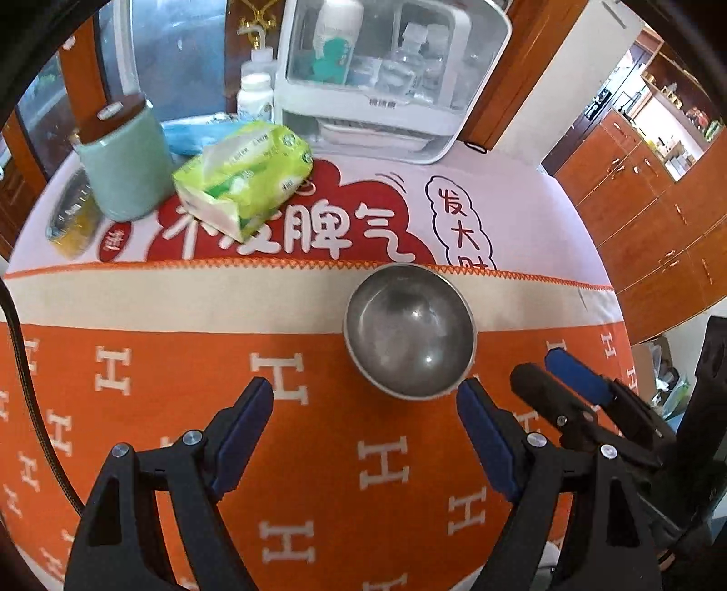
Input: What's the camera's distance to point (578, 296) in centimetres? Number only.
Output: 36.2
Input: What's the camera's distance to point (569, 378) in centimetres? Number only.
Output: 15.2
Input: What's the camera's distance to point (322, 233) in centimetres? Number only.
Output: 29.0
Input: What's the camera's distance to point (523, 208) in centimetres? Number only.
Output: 40.9
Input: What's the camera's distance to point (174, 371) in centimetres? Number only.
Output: 20.1
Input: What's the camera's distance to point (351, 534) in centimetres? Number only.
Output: 18.2
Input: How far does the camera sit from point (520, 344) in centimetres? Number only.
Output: 29.5
